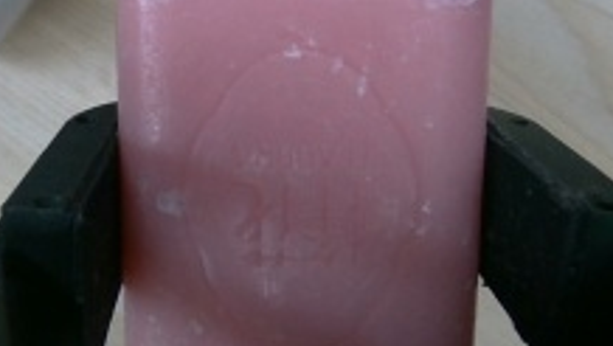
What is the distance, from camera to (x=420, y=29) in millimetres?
79

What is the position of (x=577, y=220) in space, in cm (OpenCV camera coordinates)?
(3.0, 0.5, 7.3)

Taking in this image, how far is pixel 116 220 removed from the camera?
0.085 m

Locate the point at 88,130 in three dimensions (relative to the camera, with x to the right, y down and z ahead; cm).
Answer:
(-3.2, -0.6, 8.7)

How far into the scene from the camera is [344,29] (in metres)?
0.078

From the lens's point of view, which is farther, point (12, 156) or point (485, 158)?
point (12, 156)

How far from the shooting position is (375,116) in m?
0.081

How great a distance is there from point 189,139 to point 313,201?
19mm

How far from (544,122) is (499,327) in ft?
0.204

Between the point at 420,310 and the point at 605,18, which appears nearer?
the point at 420,310

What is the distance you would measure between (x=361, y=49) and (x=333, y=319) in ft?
0.122

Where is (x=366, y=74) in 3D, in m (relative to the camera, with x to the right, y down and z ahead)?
(0.008, -0.013, 0.080)

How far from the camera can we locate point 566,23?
0.554 feet

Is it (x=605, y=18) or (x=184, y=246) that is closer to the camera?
(x=184, y=246)

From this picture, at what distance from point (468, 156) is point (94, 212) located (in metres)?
0.049

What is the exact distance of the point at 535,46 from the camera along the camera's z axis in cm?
17.1

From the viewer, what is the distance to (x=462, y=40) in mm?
80

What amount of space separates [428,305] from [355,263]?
12mm

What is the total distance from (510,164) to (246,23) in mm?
40

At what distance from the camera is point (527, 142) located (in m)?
0.088

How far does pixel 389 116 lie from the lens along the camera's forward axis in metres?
0.081
